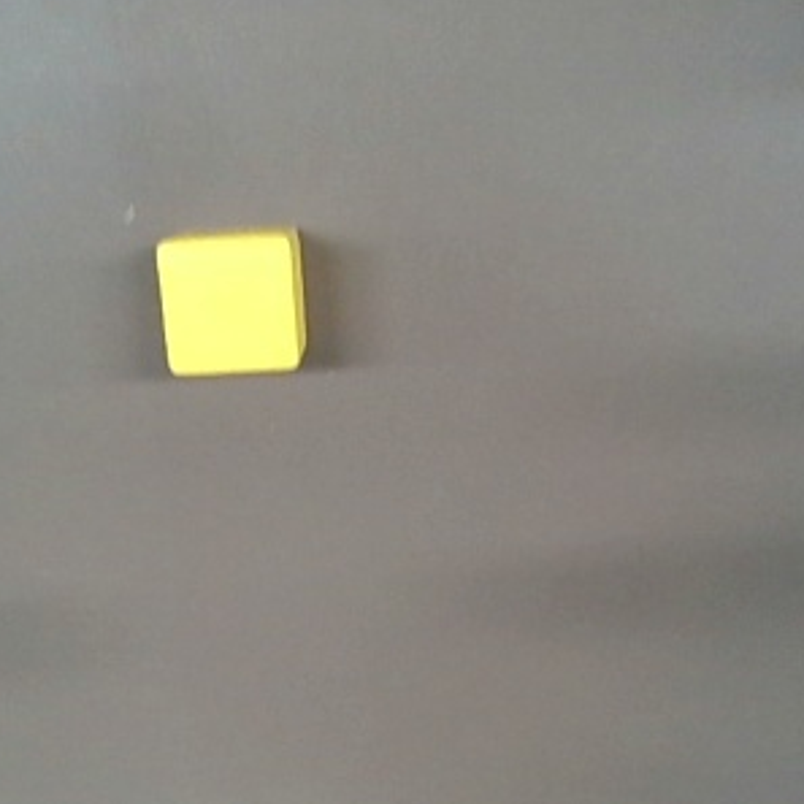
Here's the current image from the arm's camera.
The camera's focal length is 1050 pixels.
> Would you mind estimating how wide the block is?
About 5.4 centimeters.
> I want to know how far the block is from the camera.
Depth: 38.9 centimeters.
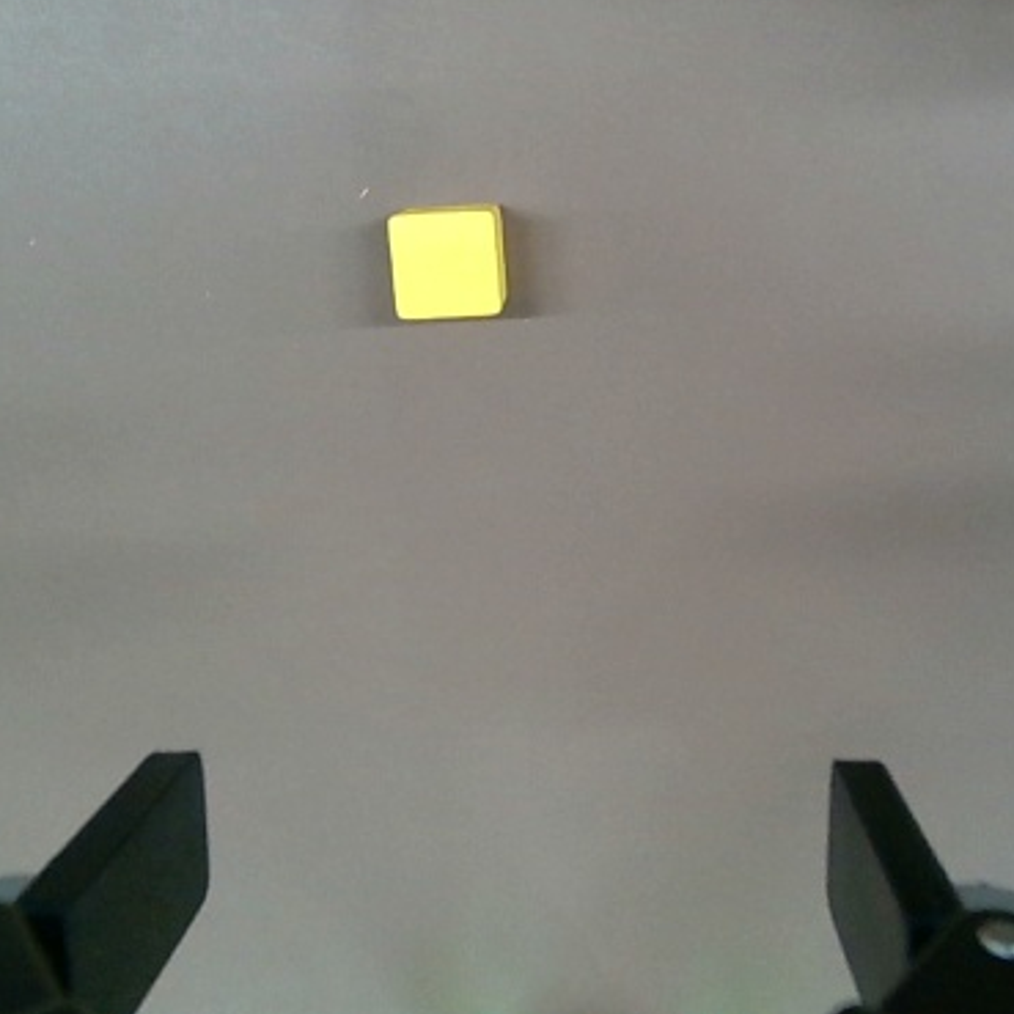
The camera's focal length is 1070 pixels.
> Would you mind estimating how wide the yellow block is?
About 5.4 centimeters.
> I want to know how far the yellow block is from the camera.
Depth: 49.9 centimeters.
